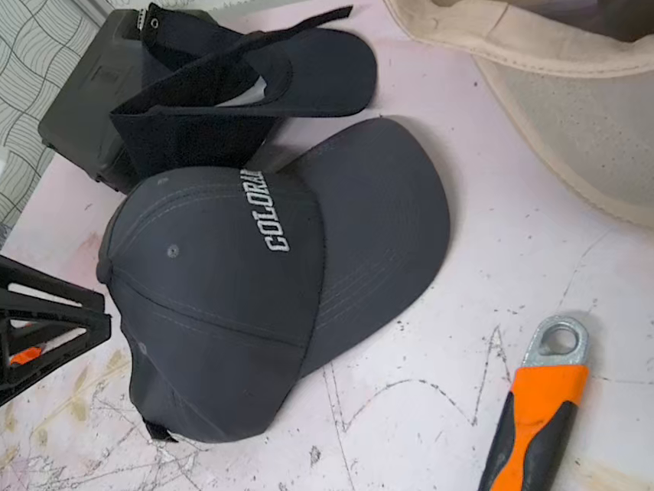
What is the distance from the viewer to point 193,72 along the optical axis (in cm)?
40.5

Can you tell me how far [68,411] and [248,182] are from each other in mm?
276

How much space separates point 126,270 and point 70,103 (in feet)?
1.254

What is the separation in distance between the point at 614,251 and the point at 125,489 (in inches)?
13.55

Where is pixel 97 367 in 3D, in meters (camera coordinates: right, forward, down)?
(-0.212, 0.441, 0.104)

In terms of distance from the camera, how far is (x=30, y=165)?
0.715 m

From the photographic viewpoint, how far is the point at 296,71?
445 millimetres

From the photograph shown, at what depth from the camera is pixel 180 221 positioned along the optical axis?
30.1 centimetres

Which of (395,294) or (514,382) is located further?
(395,294)

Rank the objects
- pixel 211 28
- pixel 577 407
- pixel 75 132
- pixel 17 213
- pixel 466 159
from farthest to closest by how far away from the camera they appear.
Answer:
pixel 17 213
pixel 75 132
pixel 211 28
pixel 466 159
pixel 577 407

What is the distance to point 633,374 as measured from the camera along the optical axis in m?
0.254

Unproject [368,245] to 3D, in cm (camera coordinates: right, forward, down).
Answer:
(2.3, 34.2, 0.0)

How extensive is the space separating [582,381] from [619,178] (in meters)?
0.094

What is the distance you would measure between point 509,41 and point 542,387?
16.5cm

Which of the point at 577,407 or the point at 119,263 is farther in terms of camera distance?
the point at 119,263

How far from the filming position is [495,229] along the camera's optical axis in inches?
12.55

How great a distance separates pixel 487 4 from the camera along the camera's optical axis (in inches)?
11.82

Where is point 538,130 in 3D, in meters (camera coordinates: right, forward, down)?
(0.106, 0.291, -0.055)

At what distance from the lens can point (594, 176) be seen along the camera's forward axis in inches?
11.10

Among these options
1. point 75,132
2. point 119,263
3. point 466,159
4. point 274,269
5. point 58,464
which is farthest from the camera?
point 75,132

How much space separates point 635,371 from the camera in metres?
0.255

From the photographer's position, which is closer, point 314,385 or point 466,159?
point 314,385

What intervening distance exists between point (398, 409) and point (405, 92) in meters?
0.222
